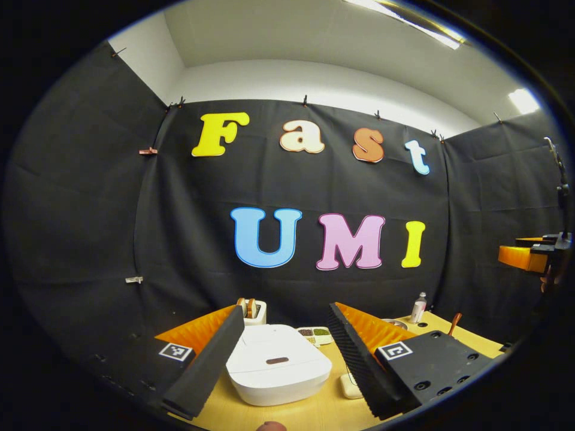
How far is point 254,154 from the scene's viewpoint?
900 millimetres

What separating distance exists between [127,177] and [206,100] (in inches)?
28.03

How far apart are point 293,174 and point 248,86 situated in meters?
0.769

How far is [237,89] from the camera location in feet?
3.072

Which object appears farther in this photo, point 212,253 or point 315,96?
point 315,96

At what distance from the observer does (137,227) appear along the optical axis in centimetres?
72.5

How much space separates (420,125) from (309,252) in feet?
4.540

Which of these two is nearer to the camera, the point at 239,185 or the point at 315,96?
the point at 239,185

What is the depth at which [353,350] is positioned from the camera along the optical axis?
0.075m

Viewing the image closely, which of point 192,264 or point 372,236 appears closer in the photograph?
point 192,264

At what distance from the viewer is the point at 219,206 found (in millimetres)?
858

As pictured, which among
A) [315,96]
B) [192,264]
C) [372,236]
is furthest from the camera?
[315,96]

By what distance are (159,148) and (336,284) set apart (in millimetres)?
1251

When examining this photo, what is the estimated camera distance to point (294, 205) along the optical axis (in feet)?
2.928

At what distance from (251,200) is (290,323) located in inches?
28.32

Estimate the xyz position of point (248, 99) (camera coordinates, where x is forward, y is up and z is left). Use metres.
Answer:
(0.927, 0.785, 0.222)

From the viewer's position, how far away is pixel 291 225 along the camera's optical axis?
87.9 centimetres

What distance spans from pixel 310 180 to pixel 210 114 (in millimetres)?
726

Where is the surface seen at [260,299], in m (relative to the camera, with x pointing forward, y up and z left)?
(0.825, -0.455, 0.128)

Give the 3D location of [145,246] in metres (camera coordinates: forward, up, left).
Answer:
(0.743, -0.170, 0.700)

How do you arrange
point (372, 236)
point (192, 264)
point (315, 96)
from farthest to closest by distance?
1. point (315, 96)
2. point (372, 236)
3. point (192, 264)

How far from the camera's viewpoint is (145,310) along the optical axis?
657 millimetres

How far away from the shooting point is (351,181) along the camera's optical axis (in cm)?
92.0
